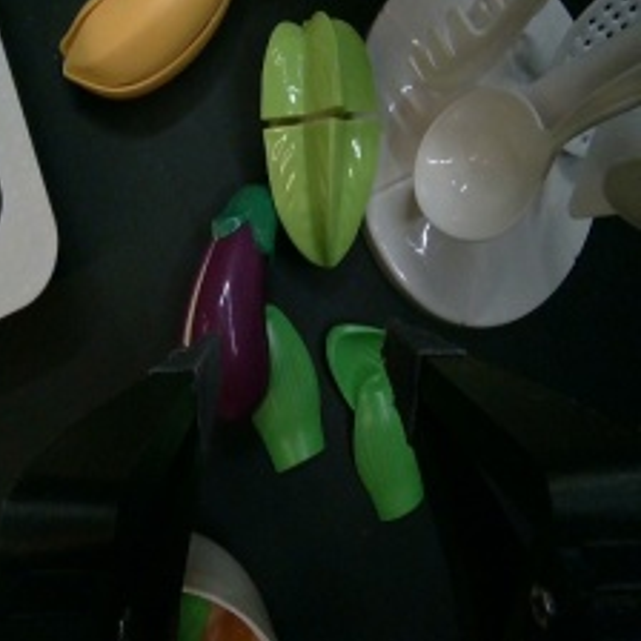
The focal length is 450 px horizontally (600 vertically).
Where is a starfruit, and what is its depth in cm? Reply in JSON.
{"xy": [319, 130], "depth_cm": 17.6}
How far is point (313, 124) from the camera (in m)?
0.178
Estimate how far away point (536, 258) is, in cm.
22.9
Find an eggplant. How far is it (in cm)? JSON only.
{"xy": [230, 316], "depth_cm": 17.8}
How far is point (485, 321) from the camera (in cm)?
22.4
